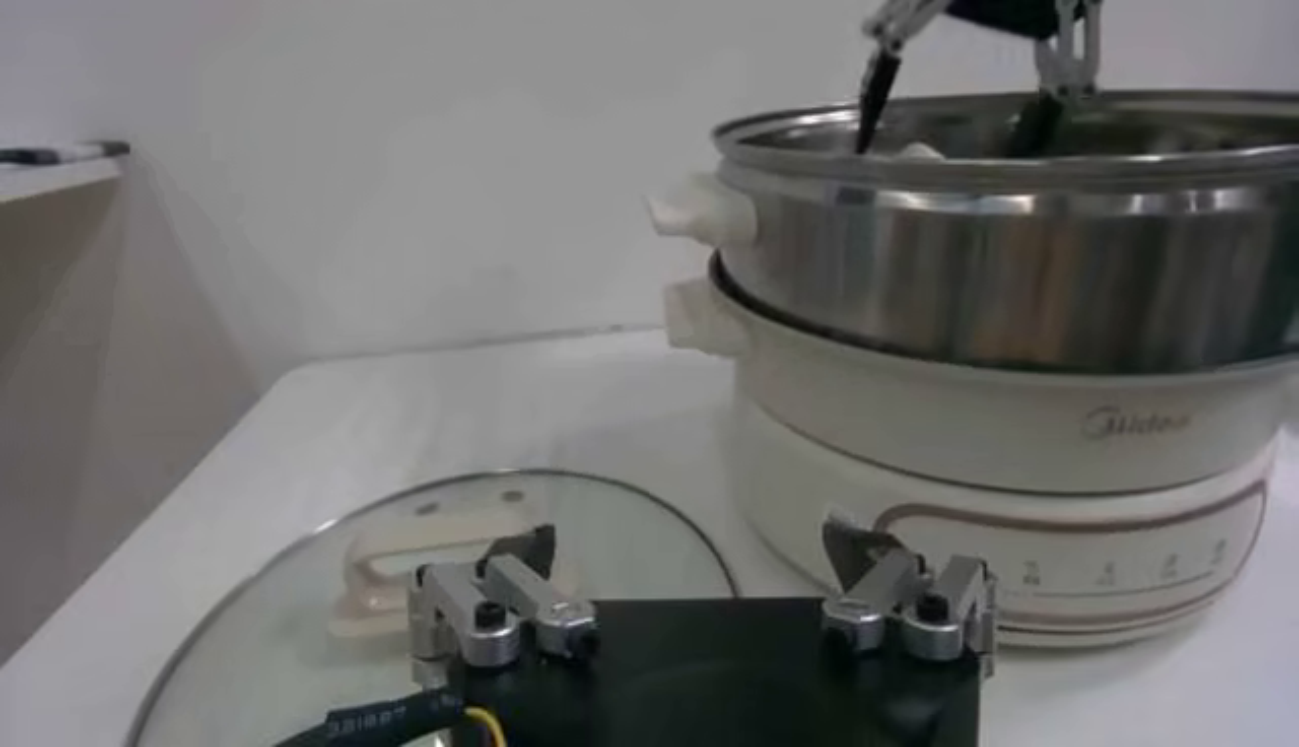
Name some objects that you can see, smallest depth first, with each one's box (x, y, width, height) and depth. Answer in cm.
1. stainless steel steamer pot: [650, 91, 649, 283], 20.8 cm
2. white electric cooker: [666, 266, 629, 382], 26.3 cm
3. glass pot lid: [128, 471, 609, 276], 34.5 cm
4. black pen: [0, 140, 130, 26], 55.9 cm

